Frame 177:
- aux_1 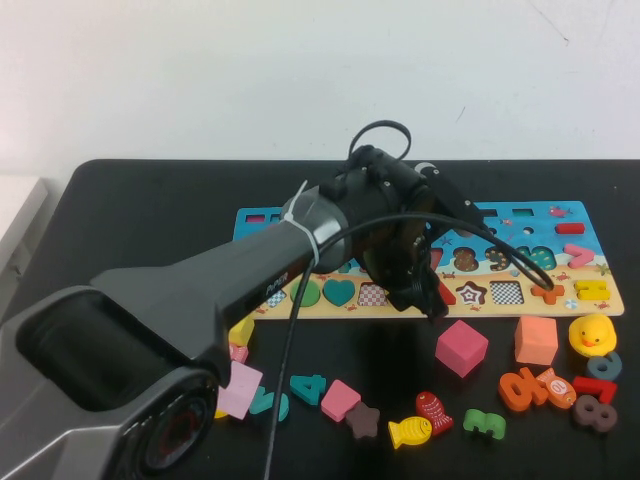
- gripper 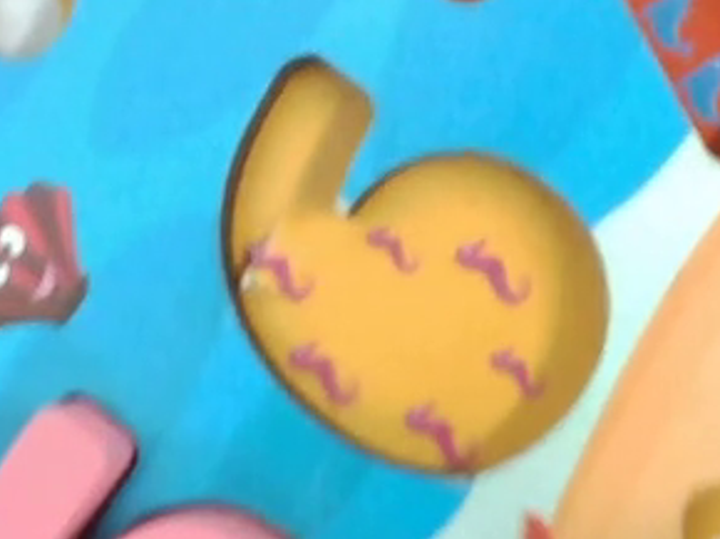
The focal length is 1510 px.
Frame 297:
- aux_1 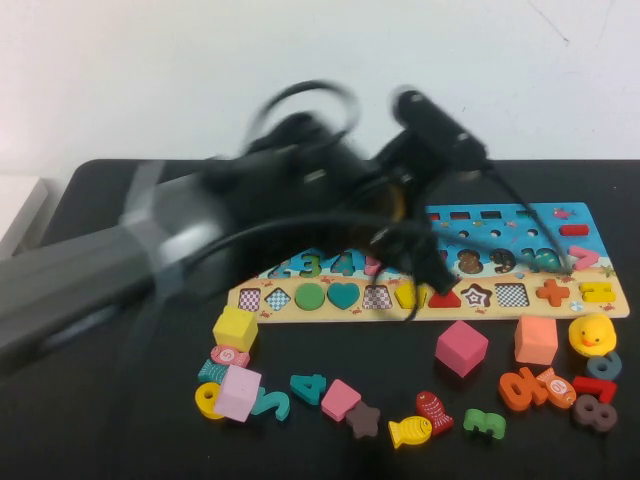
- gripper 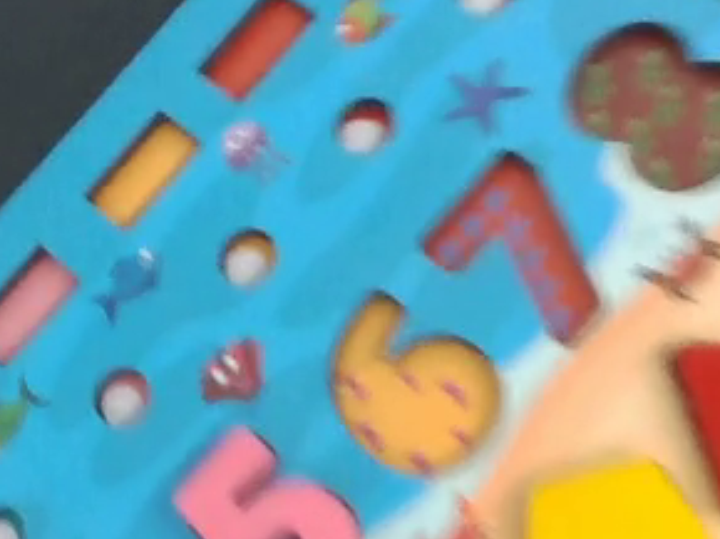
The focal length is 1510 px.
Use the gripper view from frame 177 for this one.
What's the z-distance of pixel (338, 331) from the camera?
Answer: The depth is 5.6 inches.
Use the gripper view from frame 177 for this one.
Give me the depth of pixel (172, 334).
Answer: 5.6 inches.
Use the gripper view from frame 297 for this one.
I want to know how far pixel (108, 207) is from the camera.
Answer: 12.8 inches from the camera.
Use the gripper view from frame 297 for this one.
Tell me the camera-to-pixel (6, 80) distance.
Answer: It's roughly 13.7 inches from the lens.
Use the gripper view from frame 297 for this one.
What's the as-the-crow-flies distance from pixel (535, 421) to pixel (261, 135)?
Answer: It's about 3.4 inches.
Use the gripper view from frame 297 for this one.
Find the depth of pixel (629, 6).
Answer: It's roughly 12.6 inches from the lens.
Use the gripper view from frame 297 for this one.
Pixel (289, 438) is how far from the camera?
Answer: The depth is 11.7 inches.
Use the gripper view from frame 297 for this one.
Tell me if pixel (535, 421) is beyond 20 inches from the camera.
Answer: no
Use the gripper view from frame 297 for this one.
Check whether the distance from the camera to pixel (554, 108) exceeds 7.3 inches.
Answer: yes
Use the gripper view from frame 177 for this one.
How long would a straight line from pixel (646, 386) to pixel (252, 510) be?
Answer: It's about 1.5 inches.
